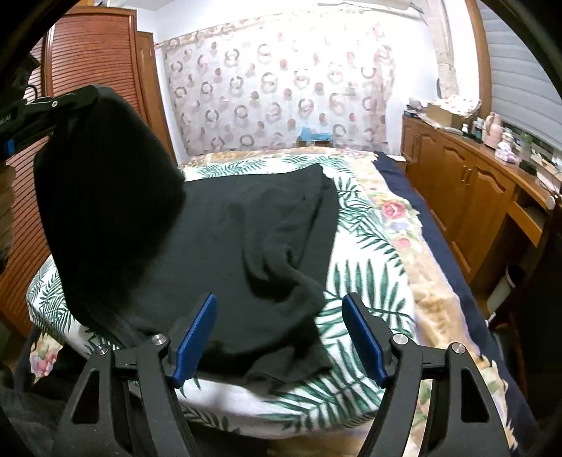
Input: In terms of distance from the camera, does point (271, 196) exceed point (255, 231)? Yes or no?
Output: yes
Input: Which is more close to camera, point (254, 229) or point (403, 153)?
Output: point (254, 229)
Input: Is point (318, 225) or point (152, 123) the nearer one?
Output: point (318, 225)
Input: Distance between point (403, 153) and point (255, 231) please
Output: around 209.4 cm
Input: How far from point (254, 229) is point (358, 227)?
Output: around 11.4 cm
Input: Is it more than 50 cm from the camera to point (358, 227)? Yes or no?
Output: no
Input: Length of the straight line joining point (318, 225) and point (152, 123)?
Output: around 154.1 cm
